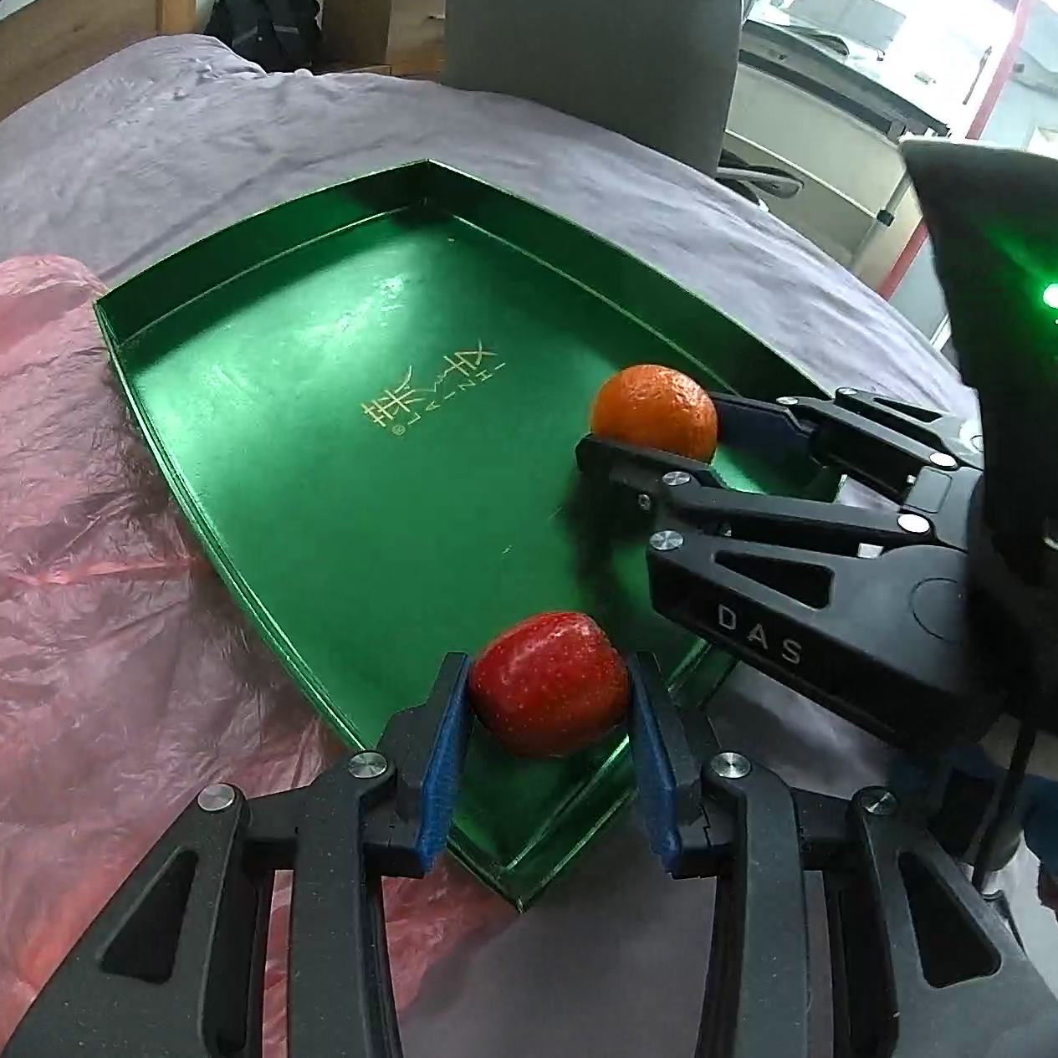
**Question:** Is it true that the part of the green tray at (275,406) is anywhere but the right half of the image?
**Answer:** yes

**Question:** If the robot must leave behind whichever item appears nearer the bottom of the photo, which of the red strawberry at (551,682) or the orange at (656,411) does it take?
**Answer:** the orange

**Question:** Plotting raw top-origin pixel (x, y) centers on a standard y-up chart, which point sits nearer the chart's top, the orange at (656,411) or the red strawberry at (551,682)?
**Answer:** the red strawberry

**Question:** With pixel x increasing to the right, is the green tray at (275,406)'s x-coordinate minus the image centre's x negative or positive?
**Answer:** negative

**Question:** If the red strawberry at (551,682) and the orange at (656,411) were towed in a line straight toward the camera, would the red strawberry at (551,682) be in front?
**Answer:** yes

